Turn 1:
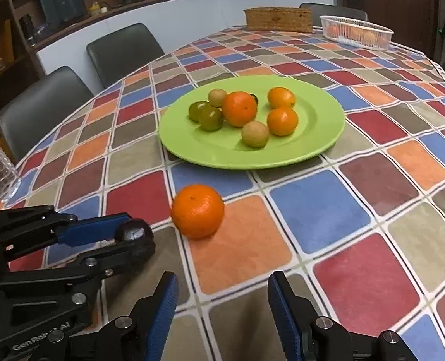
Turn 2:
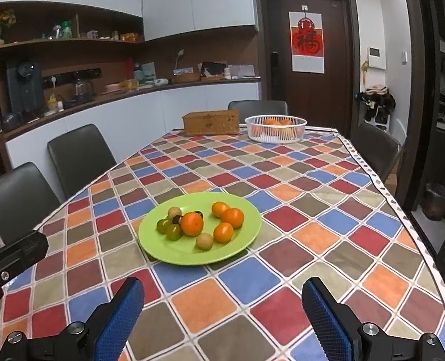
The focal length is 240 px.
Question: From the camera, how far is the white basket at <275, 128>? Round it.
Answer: 0.86m.

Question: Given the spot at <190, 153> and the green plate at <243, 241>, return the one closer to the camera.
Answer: The green plate at <243, 241>.

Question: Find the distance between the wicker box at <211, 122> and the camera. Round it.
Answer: 1.07m.

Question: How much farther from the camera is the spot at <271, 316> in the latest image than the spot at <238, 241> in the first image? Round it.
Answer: 0.08m.

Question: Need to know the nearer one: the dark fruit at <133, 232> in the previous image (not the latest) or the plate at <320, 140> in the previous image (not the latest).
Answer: The dark fruit.

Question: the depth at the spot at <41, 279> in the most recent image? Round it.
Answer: 0.31m.

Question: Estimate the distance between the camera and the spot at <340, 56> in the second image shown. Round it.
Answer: 2.00m.

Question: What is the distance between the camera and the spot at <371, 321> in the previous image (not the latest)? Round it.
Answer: 0.11m.

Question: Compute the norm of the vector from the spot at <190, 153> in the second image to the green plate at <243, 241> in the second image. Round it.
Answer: 0.56m.

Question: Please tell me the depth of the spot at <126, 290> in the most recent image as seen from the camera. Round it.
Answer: 0.09m.

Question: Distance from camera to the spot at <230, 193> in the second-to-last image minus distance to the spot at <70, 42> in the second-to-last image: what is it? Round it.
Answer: -0.56m.

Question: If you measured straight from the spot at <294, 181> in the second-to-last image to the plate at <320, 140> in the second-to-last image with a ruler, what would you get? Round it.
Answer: 0.05m.

